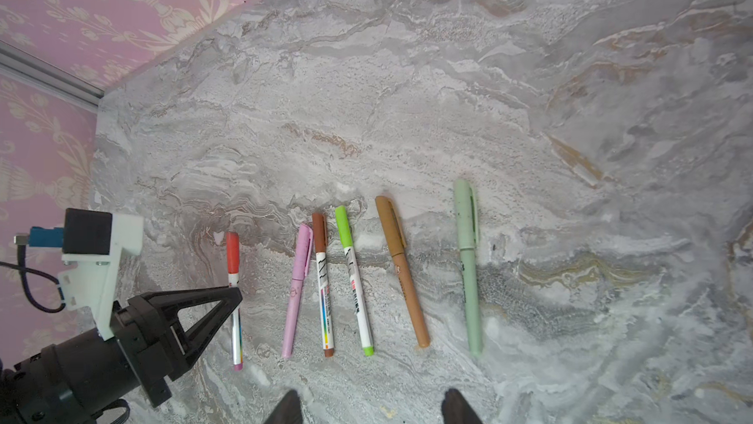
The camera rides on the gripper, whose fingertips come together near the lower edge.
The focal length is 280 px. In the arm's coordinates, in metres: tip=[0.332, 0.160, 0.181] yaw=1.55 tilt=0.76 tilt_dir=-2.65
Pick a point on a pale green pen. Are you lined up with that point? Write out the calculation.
Pale green pen: at (467, 268)
Spot straight below the gripper: (452, 342)
Gap right in the picture ≈ 0.017 m
Gap up in the picture ≈ 0.057 m
Picture right, in the arm's axes = (cos(yaw), sin(yaw)) = (cos(1.55), sin(1.55)) = (0.021, 1.000)
Picture up, in the arm's axes = (-sin(yaw), cos(yaw)) = (-1.000, 0.021)
Move = gap right * picture right + gap up * picture up = 0.017 * (0.021, 1.000) + 0.057 * (-1.000, 0.021) = (-0.057, 0.018) m
Target = tip + move = (0.332, 0.160) + (-0.057, 0.018) = (0.275, 0.178) m
Distance to move = sqrt((-0.057)^2 + 0.018^2) = 0.060 m
Lined up (within 0.02 m)? 0.060 >= 0.02, so no
